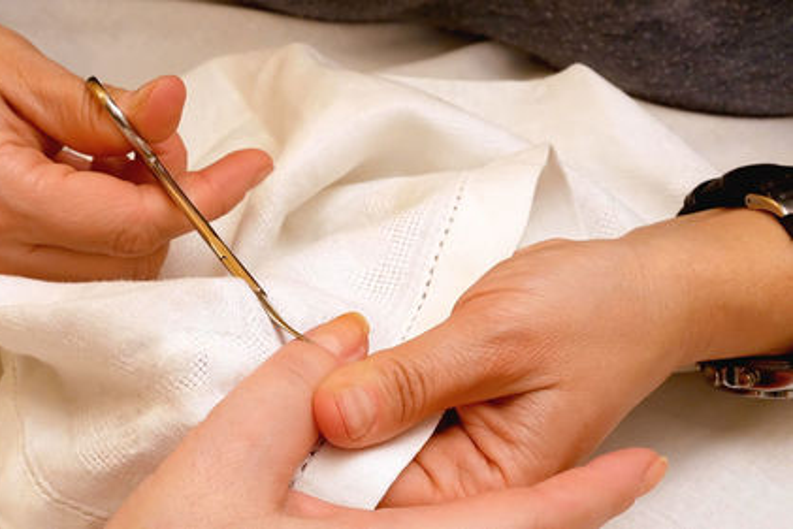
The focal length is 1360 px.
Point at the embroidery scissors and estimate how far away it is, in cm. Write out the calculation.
Location: (185, 202)
Edges: (87, 80), (300, 339)
Apparent size = sqrt((300 - 87)**2 + (339 - 80)**2) = 335 px
Actual size ~ 9.5 cm
Distance = focal length * actual size / apparent size = 1360 * 9.5 / 335 = 38.6 cm
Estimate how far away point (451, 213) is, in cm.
41.7
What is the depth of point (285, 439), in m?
0.354
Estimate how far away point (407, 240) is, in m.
0.414
